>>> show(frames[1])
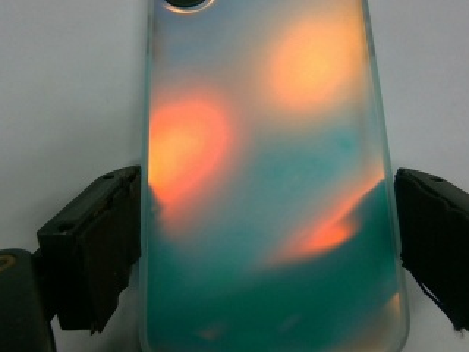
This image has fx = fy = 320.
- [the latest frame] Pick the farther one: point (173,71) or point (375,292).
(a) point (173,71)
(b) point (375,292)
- a
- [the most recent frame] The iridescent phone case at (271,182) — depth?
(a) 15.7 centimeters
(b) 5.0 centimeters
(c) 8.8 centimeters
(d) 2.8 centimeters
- c
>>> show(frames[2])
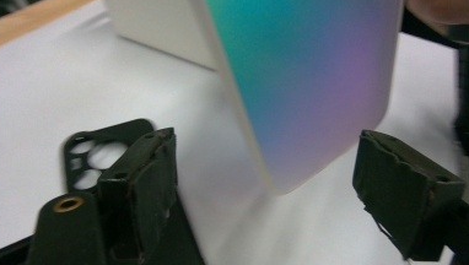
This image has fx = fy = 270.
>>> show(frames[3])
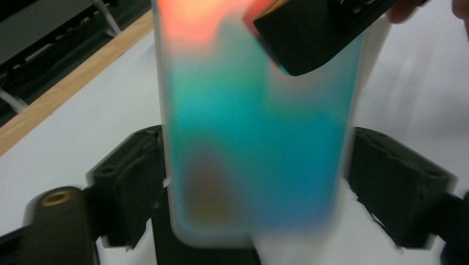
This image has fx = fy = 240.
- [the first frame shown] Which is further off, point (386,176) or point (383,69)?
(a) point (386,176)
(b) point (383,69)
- b
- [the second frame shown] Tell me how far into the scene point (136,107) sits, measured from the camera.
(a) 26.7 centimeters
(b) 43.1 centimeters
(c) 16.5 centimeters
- a
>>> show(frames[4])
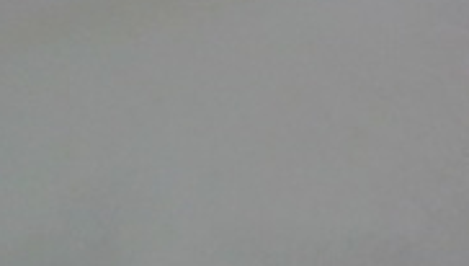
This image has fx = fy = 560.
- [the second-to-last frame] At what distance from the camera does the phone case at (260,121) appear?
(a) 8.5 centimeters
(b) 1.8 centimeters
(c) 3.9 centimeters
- a
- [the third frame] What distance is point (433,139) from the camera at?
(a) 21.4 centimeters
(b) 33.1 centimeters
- a
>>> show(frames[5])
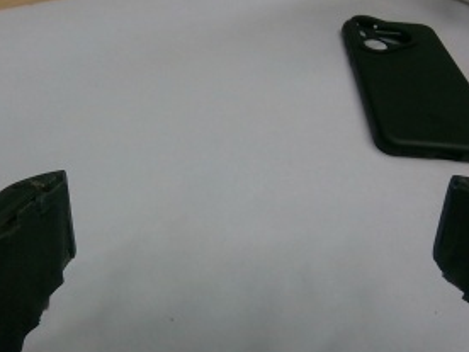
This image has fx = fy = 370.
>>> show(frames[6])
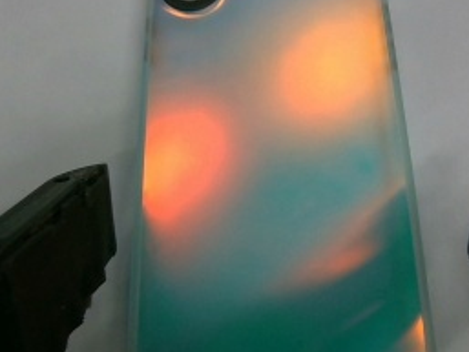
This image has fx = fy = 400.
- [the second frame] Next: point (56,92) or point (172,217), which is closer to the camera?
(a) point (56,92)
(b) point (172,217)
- b
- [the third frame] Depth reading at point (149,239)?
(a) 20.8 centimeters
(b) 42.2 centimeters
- a
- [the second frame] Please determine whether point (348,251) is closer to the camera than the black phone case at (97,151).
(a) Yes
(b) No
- a
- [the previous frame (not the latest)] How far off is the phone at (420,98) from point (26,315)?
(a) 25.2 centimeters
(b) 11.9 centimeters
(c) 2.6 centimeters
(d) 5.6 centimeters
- a
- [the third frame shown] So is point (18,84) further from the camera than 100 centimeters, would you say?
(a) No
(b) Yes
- b
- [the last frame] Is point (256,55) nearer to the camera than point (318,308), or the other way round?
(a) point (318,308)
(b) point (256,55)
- a
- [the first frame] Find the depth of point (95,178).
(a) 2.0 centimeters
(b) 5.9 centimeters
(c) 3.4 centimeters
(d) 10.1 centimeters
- d
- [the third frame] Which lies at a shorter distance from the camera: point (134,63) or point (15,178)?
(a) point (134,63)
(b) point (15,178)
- b
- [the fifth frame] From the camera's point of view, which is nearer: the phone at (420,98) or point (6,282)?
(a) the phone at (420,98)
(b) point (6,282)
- b
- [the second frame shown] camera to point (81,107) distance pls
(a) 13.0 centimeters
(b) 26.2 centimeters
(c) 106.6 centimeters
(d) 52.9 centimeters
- b
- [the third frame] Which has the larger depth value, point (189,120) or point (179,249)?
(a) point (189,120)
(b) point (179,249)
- b
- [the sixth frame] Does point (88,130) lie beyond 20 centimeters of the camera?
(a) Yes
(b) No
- b
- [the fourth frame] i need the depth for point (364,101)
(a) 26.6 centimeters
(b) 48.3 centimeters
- a
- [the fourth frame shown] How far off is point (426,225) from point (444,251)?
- 1.2 centimeters
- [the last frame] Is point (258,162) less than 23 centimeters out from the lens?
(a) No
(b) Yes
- b
